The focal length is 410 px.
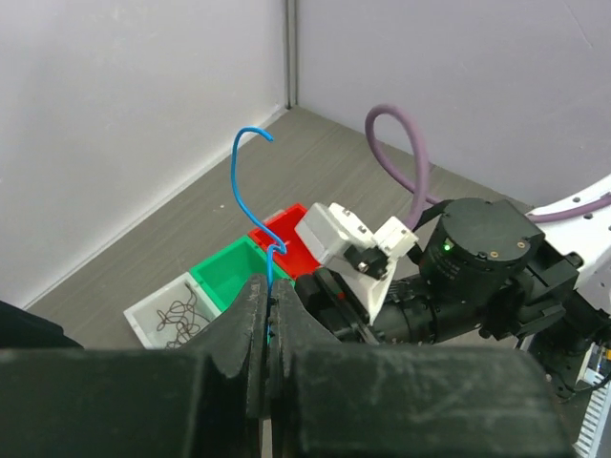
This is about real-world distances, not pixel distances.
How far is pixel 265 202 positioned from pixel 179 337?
343 millimetres

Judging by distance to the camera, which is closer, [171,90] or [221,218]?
[171,90]

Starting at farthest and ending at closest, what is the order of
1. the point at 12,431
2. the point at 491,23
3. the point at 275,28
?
the point at 275,28, the point at 491,23, the point at 12,431

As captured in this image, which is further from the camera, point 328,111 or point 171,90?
point 328,111

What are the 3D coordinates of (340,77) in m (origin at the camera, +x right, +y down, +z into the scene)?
(0.082, -0.364, 1.002)

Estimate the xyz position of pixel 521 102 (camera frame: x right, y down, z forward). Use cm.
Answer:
(40.2, -23.6, 80.1)

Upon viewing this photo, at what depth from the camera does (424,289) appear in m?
0.318

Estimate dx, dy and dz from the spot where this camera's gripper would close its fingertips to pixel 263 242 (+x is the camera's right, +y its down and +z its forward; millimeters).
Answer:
(-62, 7, 604)

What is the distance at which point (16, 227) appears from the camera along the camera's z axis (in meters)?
0.649

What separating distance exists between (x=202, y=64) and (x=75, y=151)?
1.027ft

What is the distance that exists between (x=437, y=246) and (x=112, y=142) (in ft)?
2.126

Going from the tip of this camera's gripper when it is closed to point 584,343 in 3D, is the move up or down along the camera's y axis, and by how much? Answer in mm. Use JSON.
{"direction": "down", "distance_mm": 150}

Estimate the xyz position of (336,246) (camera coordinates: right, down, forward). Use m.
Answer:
(0.018, 0.010, 0.242)

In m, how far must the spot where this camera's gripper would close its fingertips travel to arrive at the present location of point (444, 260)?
0.177

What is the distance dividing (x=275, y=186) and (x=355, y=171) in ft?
0.615

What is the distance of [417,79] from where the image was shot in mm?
892

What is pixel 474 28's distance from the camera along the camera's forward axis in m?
0.766

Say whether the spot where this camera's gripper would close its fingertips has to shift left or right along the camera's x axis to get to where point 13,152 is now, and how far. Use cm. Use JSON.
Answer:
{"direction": "left", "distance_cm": 43.2}

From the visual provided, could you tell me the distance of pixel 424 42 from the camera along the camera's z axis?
32.81 inches

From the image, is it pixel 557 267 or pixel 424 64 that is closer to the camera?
pixel 557 267

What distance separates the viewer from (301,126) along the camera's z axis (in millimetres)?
1068

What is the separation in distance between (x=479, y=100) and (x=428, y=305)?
2.182 feet

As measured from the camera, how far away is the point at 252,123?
105.3 cm

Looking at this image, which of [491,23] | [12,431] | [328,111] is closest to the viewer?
[12,431]

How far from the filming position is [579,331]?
24.22 inches

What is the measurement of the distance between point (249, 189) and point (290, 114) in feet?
0.981

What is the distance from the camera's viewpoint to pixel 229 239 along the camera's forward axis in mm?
822
